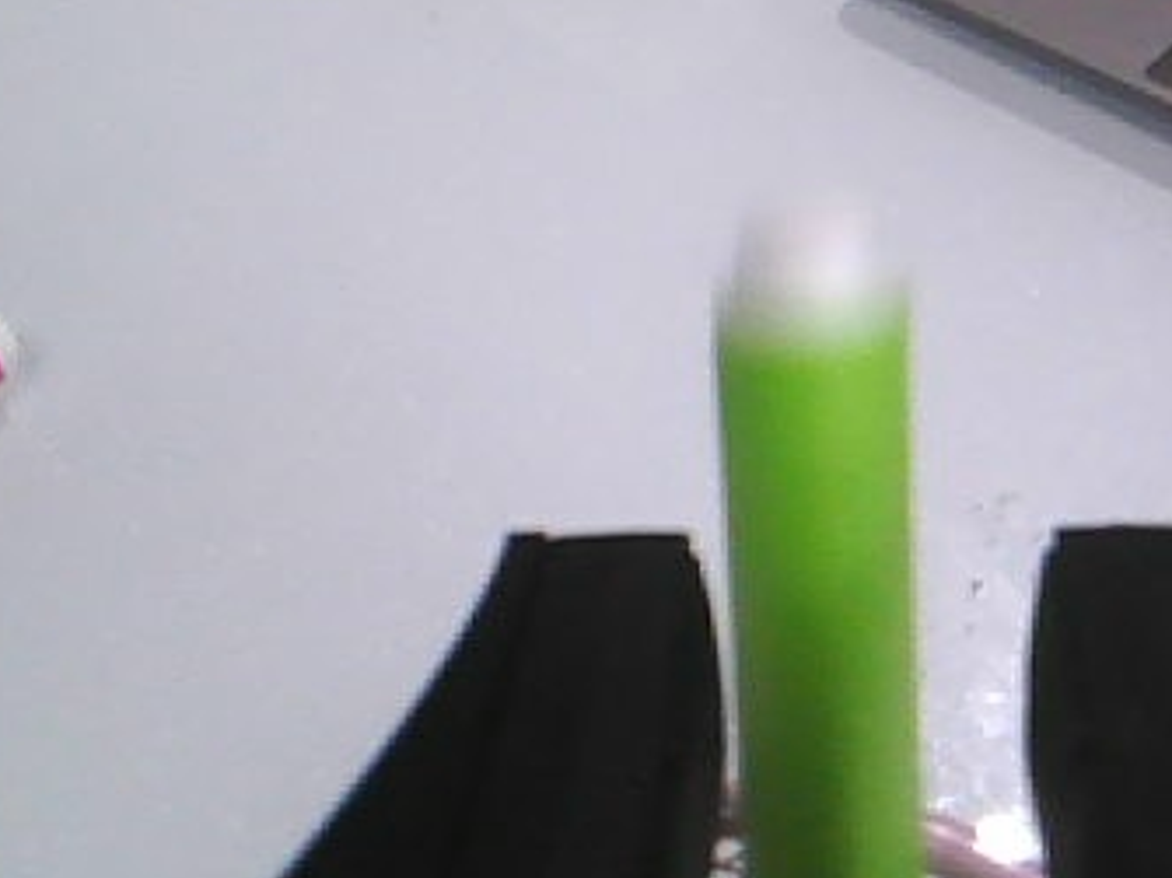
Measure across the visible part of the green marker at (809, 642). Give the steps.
Physical size ≈ 1.1 cm
Edge pixels: (736, 645), (911, 640)
Size in pixels = sqrt((911 - 736)^2 + (645 - 640)^2) = 175 px
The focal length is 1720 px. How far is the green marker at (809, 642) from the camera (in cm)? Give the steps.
Distance = focal length * physical size / size in pixels = 1720 * 1.1 / 175 = 10.8 cm
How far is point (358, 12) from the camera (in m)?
0.413
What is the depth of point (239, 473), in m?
0.305
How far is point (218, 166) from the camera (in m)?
0.368
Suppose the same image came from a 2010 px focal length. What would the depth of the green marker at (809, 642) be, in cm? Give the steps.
Distance = focal length * physical size / size in pixels = 2010 * 1.1 / 175 = 12.6 cm
